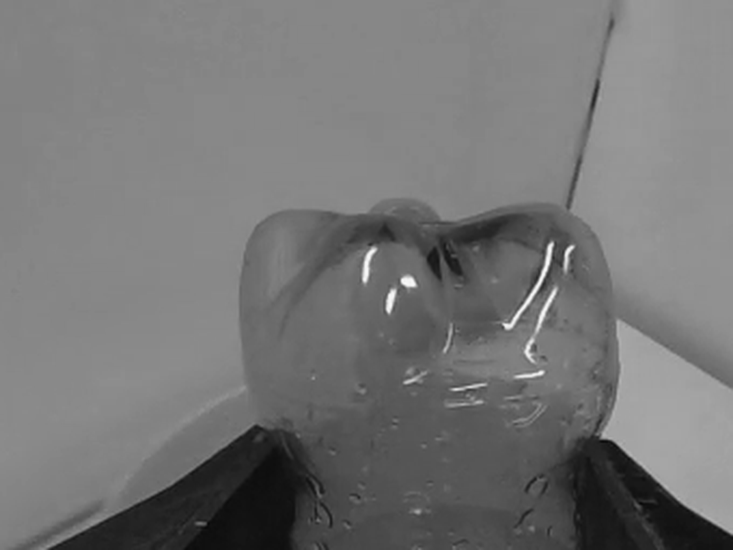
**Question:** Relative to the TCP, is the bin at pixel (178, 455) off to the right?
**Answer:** nope

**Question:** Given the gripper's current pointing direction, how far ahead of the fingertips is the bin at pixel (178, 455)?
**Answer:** about 11.3 centimeters

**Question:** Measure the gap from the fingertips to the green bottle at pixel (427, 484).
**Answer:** about 2.6 centimeters

